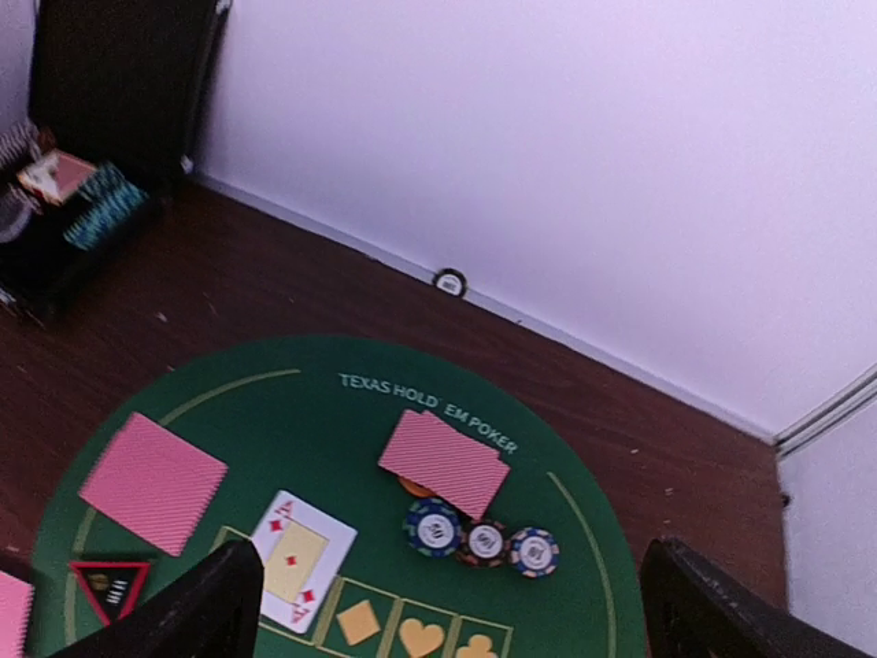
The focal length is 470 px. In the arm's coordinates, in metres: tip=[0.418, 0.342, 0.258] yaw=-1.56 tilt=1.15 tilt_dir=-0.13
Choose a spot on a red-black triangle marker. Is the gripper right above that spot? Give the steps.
Red-black triangle marker: pixel (111, 586)
Going straight down, the gripper lands at: (347, 628)
Gap right in the picture ≈ -0.164 m
Gap up in the picture ≈ -0.005 m, after correcting for the viewing angle (in raw pixels, the point is above the landing spot)
Picture right, in the arm's axes = (cos(yaw), sin(yaw)) = (cos(-1.56), sin(-1.56)) = (0.011, -1.000)
Picture up, in the arm's axes = (-sin(yaw), cos(yaw)) = (1.000, 0.011)
Move = gap right × picture right + gap up × picture up = -0.164 × (0.011, -1.000) + (-0.005) × (1.000, 0.011) = (-0.007, 0.164) m
Goal = tip + move = (0.418, 0.342) + (-0.007, 0.164) = (0.411, 0.506) m
Distance to move = √((-0.007)² + 0.164²) = 0.164 m
Lined up (within 0.02 m)? 0.164 ≥ 0.02, so no
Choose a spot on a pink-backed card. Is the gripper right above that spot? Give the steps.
Pink-backed card: pixel (154, 483)
Going straight down, the gripper lands at: (347, 628)
Gap right in the picture ≈ -0.153 m
Gap up in the picture ≈ 0.078 m
Picture right, in the arm's axes = (cos(yaw), sin(yaw)) = (cos(-1.56), sin(-1.56)) = (0.011, -1.000)
Picture up, in the arm's axes = (-sin(yaw), cos(yaw)) = (1.000, 0.011)
Move = gap right × picture right + gap up × picture up = -0.153 × (0.011, -1.000) + 0.078 × (1.000, 0.011) = (0.076, 0.154) m
Goal = tip + move = (0.418, 0.342) + (0.076, 0.154) = (0.494, 0.496) m
Distance to move = √(0.076² + 0.154²) = 0.172 m
Lined up (within 0.02 m)? 0.172 ≥ 0.02, so no
